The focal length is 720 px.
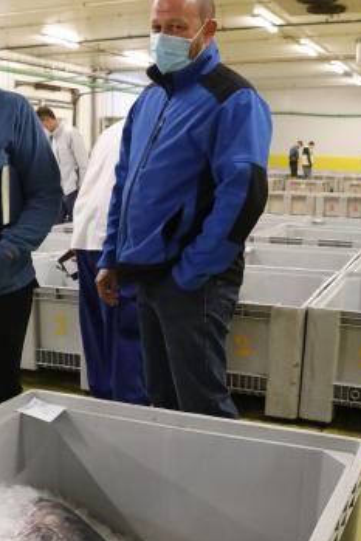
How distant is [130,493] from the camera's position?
178 centimetres

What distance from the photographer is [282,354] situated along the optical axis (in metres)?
3.42

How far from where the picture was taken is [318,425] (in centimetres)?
343

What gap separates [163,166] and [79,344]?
1757 millimetres

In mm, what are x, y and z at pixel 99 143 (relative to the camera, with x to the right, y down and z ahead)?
(-356, -549, 3214)

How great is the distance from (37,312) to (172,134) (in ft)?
6.16

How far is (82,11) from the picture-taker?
35.5ft

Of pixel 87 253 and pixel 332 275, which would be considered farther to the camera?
pixel 332 275

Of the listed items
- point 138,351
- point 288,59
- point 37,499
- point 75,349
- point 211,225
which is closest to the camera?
point 37,499

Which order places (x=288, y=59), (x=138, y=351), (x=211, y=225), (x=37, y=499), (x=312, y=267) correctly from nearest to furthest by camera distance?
1. (x=37, y=499)
2. (x=211, y=225)
3. (x=138, y=351)
4. (x=312, y=267)
5. (x=288, y=59)

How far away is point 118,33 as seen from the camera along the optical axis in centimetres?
1282

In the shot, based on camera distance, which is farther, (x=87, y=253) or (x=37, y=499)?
(x=87, y=253)

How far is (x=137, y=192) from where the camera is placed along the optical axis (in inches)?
87.9

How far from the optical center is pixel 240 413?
357 cm

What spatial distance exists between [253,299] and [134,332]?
138 cm

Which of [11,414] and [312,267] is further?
[312,267]

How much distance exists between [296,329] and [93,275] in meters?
0.97

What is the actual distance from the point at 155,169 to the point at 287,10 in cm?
665

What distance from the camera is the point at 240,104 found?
6.95 feet

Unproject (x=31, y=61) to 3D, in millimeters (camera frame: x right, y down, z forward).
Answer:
(-3141, -4351, 15514)

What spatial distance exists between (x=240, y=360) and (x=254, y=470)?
6.26ft

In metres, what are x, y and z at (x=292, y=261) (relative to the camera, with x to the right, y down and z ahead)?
(0.74, -0.05, 4.92)

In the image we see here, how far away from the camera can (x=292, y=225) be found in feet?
22.0
